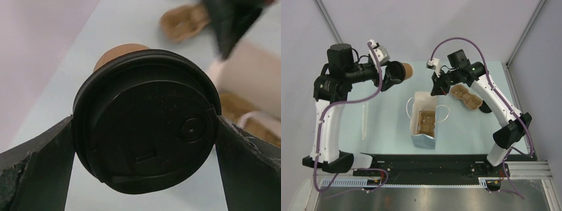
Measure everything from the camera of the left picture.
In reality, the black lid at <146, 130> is 75 millimetres wide.
